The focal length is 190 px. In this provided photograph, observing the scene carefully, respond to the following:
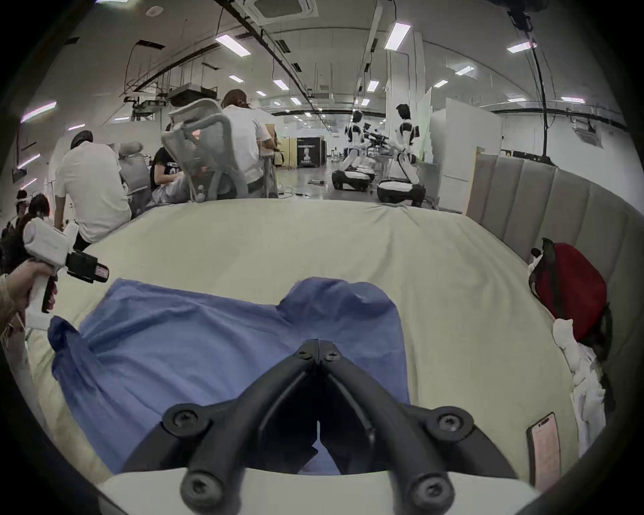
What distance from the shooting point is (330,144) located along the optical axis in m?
5.945

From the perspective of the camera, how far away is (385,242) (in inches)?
19.77

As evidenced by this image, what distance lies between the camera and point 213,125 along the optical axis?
683mm

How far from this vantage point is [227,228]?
57.5 centimetres

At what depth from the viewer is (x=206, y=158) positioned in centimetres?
81.5

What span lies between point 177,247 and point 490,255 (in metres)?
0.955

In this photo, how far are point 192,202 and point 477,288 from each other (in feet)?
4.435

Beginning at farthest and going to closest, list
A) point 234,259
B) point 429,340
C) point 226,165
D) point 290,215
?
point 226,165, point 290,215, point 234,259, point 429,340

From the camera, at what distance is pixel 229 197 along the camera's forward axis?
1.043m

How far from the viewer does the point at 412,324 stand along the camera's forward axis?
0.859 ft

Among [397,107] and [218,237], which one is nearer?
[218,237]

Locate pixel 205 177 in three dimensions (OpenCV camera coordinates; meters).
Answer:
(-0.665, -0.458, 0.896)

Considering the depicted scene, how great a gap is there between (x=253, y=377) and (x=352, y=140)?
3.593 m

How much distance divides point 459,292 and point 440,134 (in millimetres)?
3053

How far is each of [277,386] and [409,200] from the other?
2.812 metres

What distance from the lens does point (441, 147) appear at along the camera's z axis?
7.164 ft

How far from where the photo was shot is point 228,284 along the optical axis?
336 millimetres

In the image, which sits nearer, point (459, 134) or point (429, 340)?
point (429, 340)

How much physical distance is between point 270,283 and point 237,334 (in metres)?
0.133

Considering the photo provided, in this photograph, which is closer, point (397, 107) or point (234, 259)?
point (234, 259)

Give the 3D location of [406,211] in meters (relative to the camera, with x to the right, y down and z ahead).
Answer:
(0.372, -0.206, 0.774)

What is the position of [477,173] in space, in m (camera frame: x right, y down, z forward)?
(0.752, -0.411, 0.665)

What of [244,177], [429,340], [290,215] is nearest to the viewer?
[429,340]
